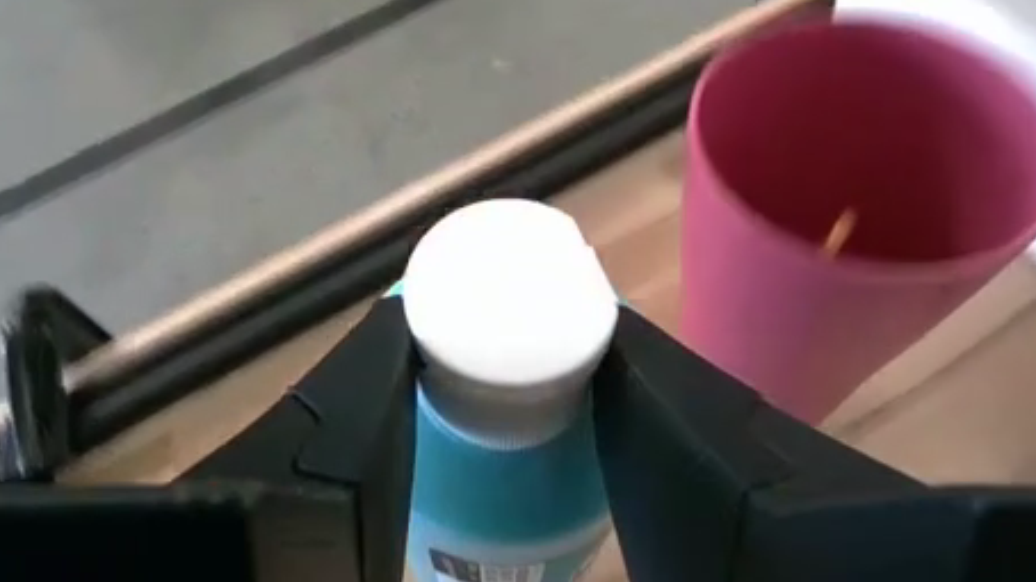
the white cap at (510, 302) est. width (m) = 0.024
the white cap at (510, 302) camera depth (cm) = 8.9
